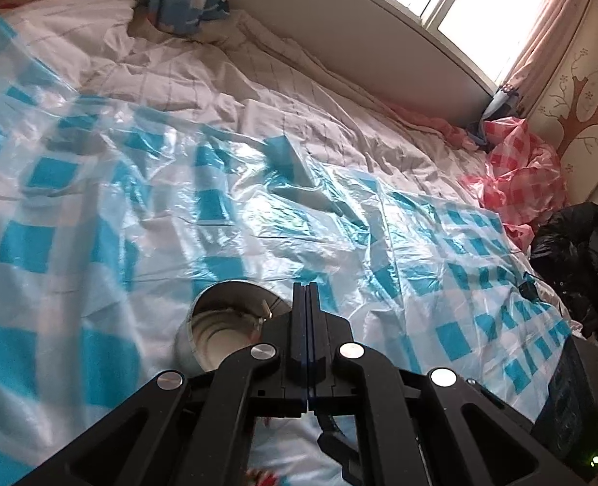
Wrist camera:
In this picture, how far from the camera is the spot at <77, 136>?

The depth is 29 centimetres.

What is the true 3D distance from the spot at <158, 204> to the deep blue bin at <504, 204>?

I don't see a deep blue bin.

At what distance from the camera does the tin appear?

Close to 25 centimetres.

depth from camera for the spot at <425, 47>

Close to 96 centimetres.

